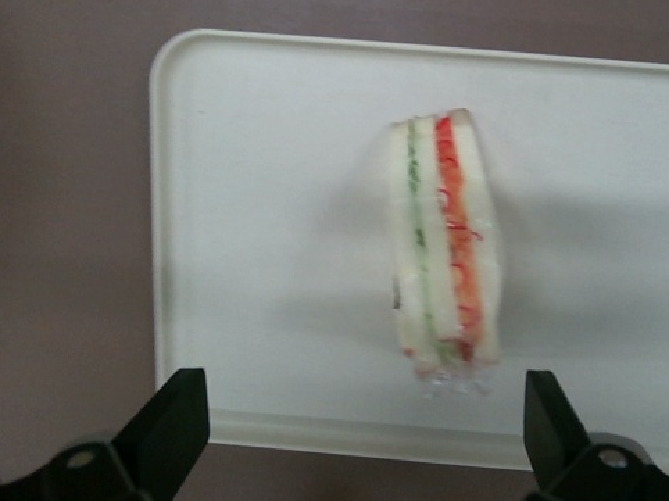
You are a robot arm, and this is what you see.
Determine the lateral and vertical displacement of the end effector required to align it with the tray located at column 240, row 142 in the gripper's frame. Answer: Left: 9.1 centimeters, up: 6.2 centimeters.
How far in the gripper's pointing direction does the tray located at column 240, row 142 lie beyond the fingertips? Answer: 18.1 centimeters.
